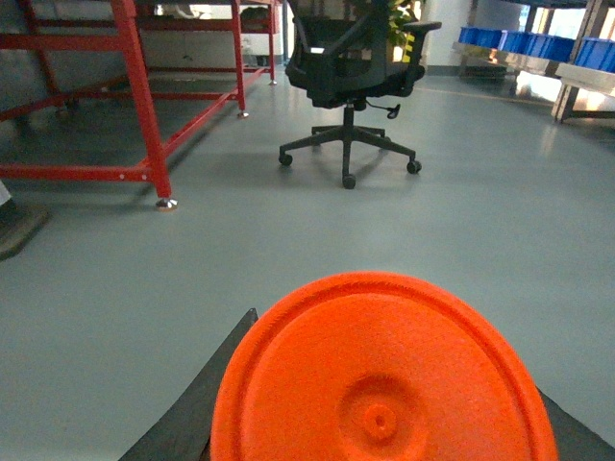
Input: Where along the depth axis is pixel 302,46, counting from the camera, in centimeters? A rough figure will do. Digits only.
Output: 159
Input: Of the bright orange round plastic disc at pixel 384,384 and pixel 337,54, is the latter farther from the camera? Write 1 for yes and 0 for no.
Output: 1
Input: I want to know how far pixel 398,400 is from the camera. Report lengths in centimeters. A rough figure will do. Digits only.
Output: 6
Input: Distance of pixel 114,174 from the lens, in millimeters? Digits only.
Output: 1394
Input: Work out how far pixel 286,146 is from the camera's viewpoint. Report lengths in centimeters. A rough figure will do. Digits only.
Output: 182
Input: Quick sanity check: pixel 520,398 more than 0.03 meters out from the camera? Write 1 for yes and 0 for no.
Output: 1
